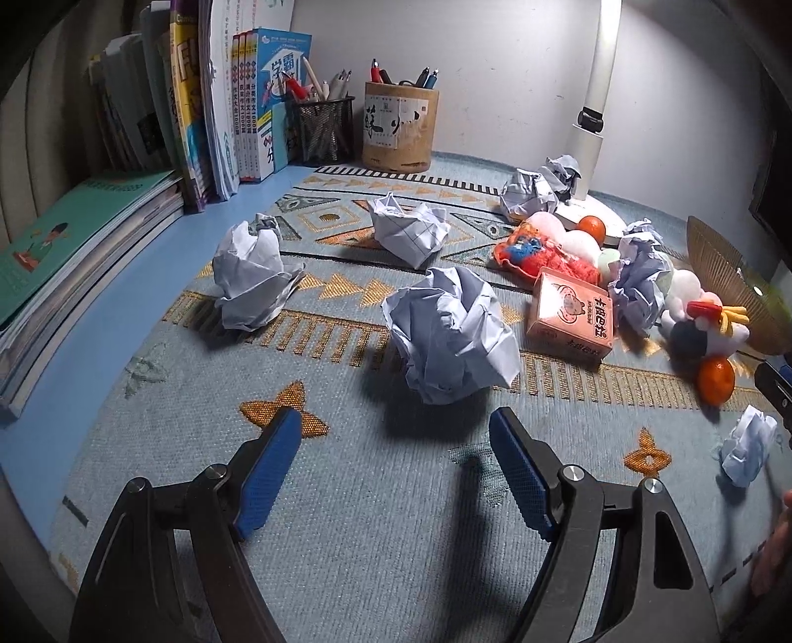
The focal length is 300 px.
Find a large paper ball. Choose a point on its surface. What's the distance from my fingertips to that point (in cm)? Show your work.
Where the fingertips would meet: at (391, 409), depth ~ 13.1 cm
Large paper ball: at (453, 337), depth ~ 11.0 cm
Ahead = object depth - fingertip depth = 11.0 - 13.1 = -2.1 cm
Right of the fingertips ~ 2.3 cm
Down from the fingertips ~ -3.2 cm
Straight-line distance = sqrt(ahead**2 + right**2 + down**2) = sqrt((-2.1)**2 + 2.3**2 + (-3.2)**2) = 4.5 cm
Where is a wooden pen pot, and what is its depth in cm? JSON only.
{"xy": [399, 126], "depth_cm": 31.3}
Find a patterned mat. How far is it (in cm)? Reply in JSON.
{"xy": [347, 520], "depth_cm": 10.4}
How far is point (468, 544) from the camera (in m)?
0.098
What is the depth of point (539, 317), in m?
0.162
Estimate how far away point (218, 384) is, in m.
0.141
